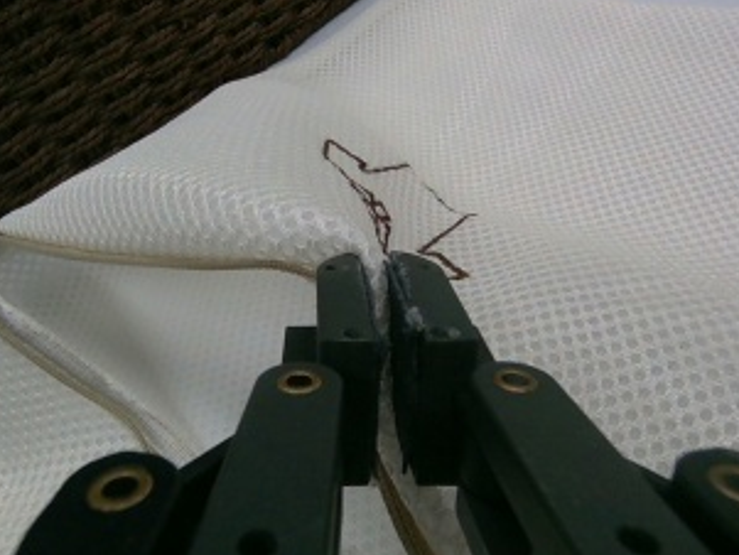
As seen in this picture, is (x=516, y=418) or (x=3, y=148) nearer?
(x=516, y=418)

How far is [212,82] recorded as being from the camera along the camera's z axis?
28.1cm

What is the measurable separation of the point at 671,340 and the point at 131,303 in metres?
0.150

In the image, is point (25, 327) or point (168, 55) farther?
point (168, 55)

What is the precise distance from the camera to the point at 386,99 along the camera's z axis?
25.8cm

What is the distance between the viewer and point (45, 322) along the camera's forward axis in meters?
0.154

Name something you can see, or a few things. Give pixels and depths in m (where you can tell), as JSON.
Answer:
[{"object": "beige cord", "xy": [52, 367]}, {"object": "netting", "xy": [622, 234], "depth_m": 0.190}]

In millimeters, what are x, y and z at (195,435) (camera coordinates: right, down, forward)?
(-46, 42, 139)

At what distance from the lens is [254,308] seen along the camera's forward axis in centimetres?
15.2

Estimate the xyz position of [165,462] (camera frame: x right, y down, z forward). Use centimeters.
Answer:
(-2.3, 2.1, 5.9)

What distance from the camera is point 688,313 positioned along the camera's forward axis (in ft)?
0.463

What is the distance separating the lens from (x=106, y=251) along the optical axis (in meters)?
0.146

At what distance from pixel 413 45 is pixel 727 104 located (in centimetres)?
14.7

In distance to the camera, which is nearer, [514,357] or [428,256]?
[514,357]

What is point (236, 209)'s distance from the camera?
0.127 m

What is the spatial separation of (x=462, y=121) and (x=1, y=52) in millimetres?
191

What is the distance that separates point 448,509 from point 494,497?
24mm

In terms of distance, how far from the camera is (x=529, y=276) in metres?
0.170
